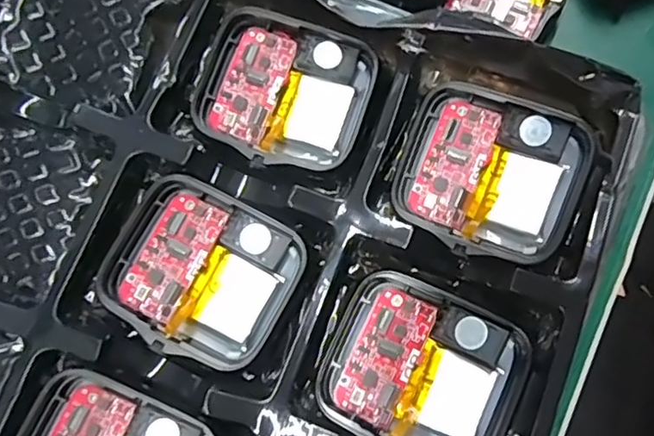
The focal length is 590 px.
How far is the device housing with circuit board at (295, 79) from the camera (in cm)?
14.9
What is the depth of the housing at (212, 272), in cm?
13.8
